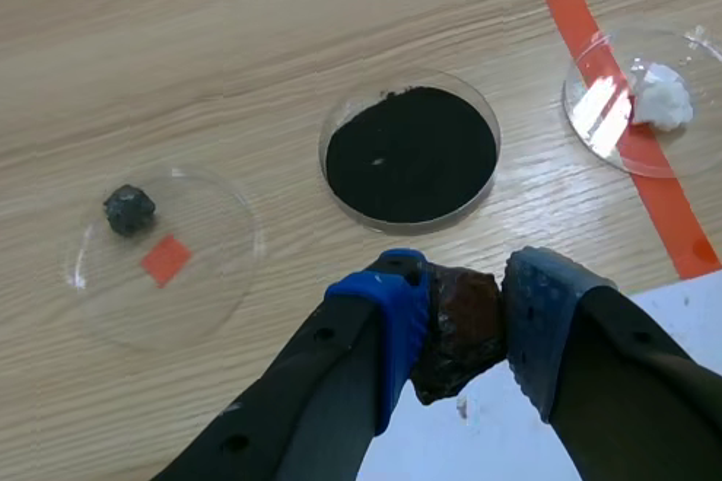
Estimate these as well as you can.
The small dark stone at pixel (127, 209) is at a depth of 26.8 centimetres.
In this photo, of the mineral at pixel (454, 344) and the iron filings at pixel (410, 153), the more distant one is the iron filings.
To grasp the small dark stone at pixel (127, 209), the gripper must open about 2.2 centimetres.
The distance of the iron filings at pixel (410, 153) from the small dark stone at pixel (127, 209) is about 13.7 centimetres.
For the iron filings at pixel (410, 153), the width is 8.3 centimetres.
